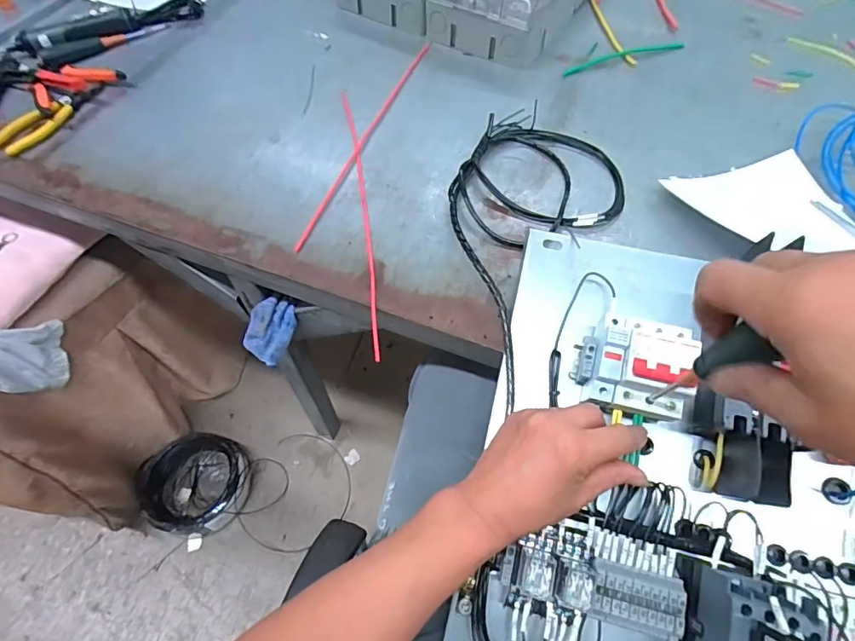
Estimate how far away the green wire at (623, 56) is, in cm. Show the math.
Edge pixels: (564, 71), (682, 43)
True size: about 18.8 cm
Size in the image = sqrt((682 - 564)^2 + (71 - 43)^2) = 121 px
Focal length: about 480 px
Depth = focal length * true size / size in the image = 480 * 18.8 / 121 = 74.6 cm
